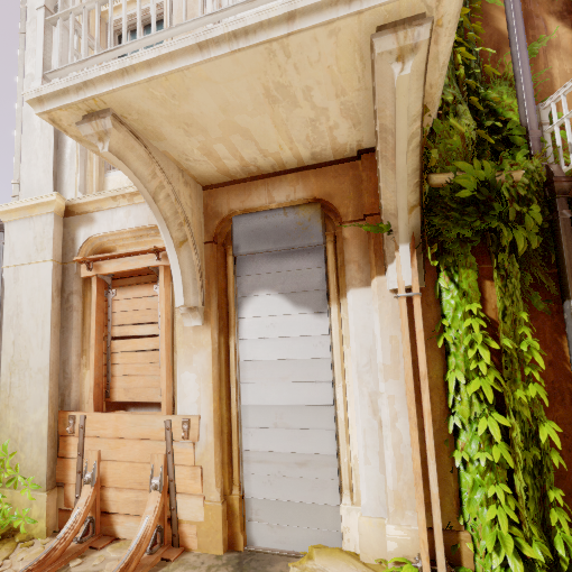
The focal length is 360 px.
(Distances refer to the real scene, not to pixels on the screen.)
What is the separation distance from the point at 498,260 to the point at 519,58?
8.54 ft

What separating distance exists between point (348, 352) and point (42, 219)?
4.84 meters

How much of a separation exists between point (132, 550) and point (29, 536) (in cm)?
190

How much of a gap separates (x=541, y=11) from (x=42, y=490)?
9.10 m

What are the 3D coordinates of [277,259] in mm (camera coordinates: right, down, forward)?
(-124, -325, 4636)

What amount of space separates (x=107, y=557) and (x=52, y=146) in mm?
5861

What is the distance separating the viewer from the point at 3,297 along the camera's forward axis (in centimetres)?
551

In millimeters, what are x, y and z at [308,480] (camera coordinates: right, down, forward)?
(260, 2291, 4103)

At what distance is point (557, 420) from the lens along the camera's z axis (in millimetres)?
4067

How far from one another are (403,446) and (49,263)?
5245 millimetres

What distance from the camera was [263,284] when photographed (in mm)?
4636

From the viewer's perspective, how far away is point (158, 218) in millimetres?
4050

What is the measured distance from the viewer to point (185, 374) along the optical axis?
4.50 metres

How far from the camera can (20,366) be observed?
16.1 feet

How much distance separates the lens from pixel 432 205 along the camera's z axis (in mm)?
3790

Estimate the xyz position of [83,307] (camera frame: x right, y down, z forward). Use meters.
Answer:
(-3.06, 0.34, 5.20)

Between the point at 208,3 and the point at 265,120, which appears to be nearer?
the point at 265,120

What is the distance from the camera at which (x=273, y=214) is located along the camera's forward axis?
465cm

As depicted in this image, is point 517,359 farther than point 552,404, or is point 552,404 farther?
point 552,404

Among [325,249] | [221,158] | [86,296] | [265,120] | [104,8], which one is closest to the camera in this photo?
[265,120]

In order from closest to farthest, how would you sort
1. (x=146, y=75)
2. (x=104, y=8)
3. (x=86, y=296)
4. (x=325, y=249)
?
1. (x=146, y=75)
2. (x=325, y=249)
3. (x=86, y=296)
4. (x=104, y=8)

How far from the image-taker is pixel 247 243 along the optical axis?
4678 millimetres

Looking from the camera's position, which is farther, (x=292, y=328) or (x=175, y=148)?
(x=292, y=328)
